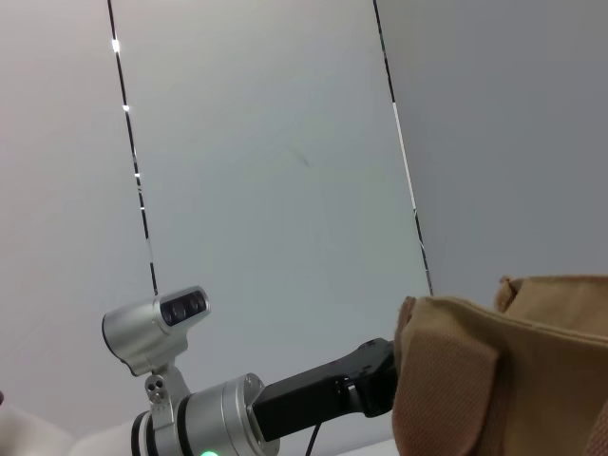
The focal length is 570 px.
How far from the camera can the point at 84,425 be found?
754mm

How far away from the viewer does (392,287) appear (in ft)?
2.936

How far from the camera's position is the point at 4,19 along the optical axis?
0.760 meters

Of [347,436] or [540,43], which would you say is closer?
[540,43]

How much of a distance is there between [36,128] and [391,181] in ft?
1.673

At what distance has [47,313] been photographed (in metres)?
0.750

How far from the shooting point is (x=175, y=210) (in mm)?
807

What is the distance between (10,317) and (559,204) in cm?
67.2

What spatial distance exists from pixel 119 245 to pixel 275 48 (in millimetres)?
366

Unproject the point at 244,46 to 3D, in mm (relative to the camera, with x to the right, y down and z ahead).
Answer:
(-97, -270, 851)

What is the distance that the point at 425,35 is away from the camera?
80.7cm

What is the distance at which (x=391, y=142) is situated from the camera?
0.906 metres

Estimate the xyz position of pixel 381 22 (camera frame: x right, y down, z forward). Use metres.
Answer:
(0.113, -0.329, 0.920)

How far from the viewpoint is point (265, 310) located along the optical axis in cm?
83.8

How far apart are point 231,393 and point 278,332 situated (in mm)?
404

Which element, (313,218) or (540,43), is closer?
(540,43)

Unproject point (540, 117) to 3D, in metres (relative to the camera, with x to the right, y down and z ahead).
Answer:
(0.250, -0.122, 0.631)

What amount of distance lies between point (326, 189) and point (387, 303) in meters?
0.201

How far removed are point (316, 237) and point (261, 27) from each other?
12.72 inches

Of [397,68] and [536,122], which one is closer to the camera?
[536,122]

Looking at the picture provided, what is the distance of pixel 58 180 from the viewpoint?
2.510ft
